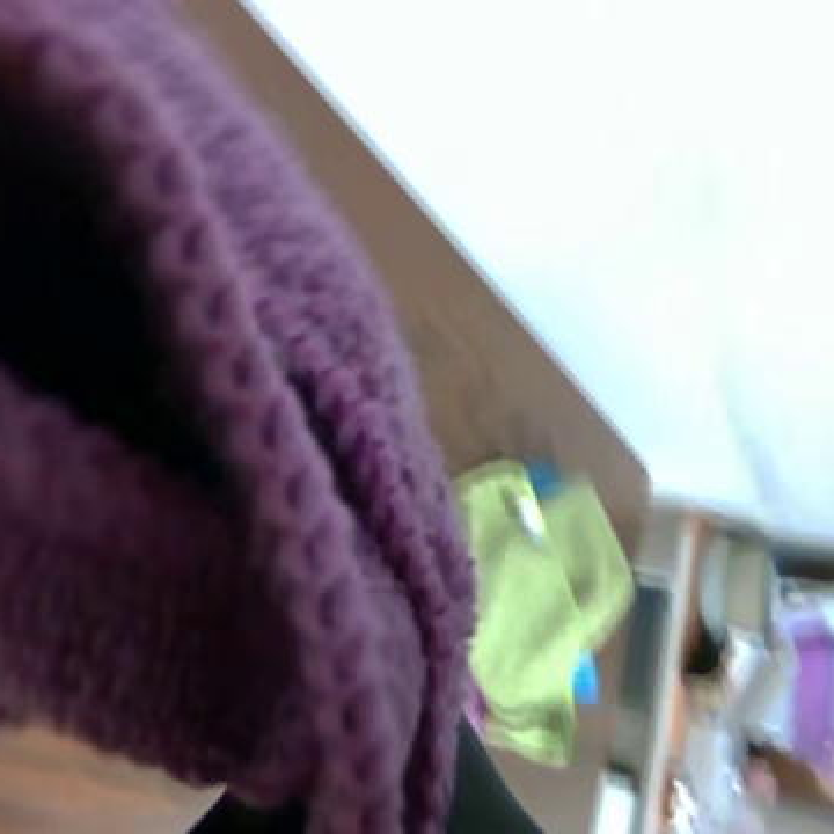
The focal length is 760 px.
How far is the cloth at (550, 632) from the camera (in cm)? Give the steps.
Physical span ≈ 19.6 cm
Edges: (543, 501), (558, 765)
Apparent span = √((558 - 543)² + (765 - 501)²) = 264 px
Distance from the camera = focal length × physical span / apparent span = 760 × 19.6 / 264 = 56.4 cm
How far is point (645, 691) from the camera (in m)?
1.183
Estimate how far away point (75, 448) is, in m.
0.075
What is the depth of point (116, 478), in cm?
7.6
